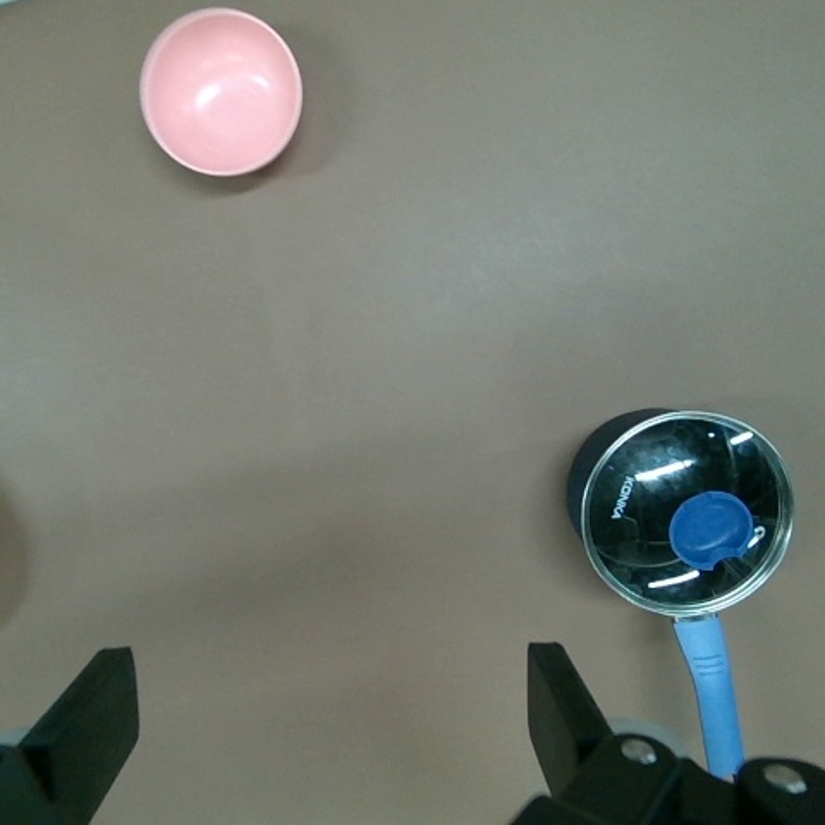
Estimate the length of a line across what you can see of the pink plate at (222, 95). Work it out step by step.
Actual span: about 13.7 cm
Opposite edges: (141, 92), (301, 92)
Span in the image = 301 - 141 = 160 px
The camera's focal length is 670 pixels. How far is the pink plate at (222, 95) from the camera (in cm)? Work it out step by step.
Distance = focal length * actual span / span in the image = 670 * 13.7 / 160 = 57.4 cm
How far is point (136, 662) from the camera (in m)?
0.66
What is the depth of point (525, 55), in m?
0.58
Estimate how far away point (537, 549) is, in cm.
62.7
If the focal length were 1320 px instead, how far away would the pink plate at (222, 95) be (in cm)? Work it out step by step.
Distance = focal length * actual span / span in the image = 1320 * 13.7 / 160 = 113.0 cm
